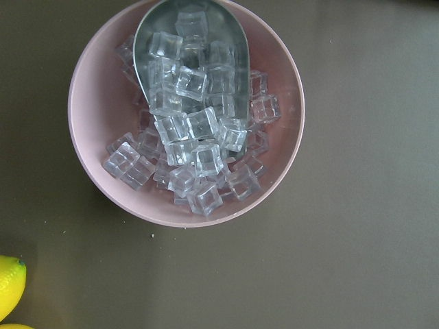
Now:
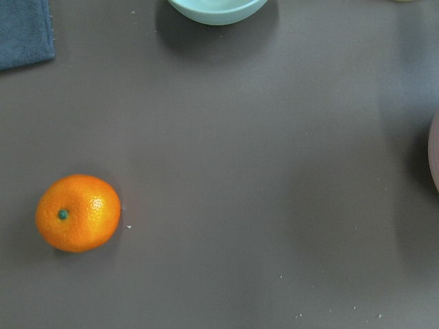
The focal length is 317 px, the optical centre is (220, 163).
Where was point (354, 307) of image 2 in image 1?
[46, 221]
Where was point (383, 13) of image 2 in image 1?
out of view
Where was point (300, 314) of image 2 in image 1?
out of view
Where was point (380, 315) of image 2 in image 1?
[66, 231]
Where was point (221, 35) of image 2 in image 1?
out of view
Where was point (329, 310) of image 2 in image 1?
[25, 220]
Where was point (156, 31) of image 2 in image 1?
out of view
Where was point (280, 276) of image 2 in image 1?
out of view
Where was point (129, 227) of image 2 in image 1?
out of view
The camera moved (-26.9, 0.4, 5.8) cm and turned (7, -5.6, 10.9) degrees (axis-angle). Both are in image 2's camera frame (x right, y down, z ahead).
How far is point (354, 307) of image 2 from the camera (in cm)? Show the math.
Same point in image 1: (46, 221)
Lens distortion: small
Corrected for the turn = (46, 221) rotated by (-7, 5.6, -10.9) degrees = (96, 287)
Disparity in x = 96 - 354 = -258 px
Pixels from centre = 96 - 220 = -124 px
Depth = (focal length * move right - pixels from centre * move ahead) / disparity = (317 * (-26.9) - (-124) * 5.8) / (-258) = (-8527.3 - (-719.2)) / (-258) = -7808.1 / (-258) = 30.3 cm
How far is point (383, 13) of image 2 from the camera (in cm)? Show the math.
Same point in image 1: out of view, so can't triangulate
Depth by eye: about 34.0 cm
